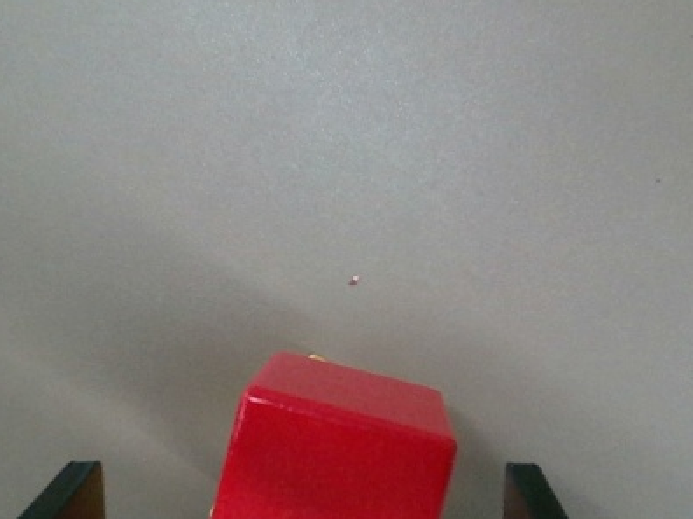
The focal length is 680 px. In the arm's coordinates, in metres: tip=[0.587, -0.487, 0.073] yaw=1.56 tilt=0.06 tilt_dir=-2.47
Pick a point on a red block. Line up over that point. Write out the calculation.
Red block: pixel (328, 518)
Spot straight below the gripper: (305, 478)
Gap right in the picture ≈ 0.006 m
Gap up in the picture ≈ -0.008 m
Picture right, in the arm's axes = (cos(yaw), sin(yaw)) = (cos(1.56), sin(1.56)) = (0.011, 1.000)
Picture up, in the arm's axes = (-sin(yaw), cos(yaw)) = (-1.000, 0.011)
Move = gap right × picture right + gap up × picture up = 0.006 × (0.011, 1.000) + (-0.008) × (-1.000, 0.011) = (0.008, 0.006) m
Target = tip + move = (0.587, -0.487) + (0.008, 0.006) = (0.595, -0.481) m
Distance to move = √(0.008² + 0.006²) = 0.010 m
Lined up to begin with (within 0.02 m)? 0.010 < 0.02, so yes
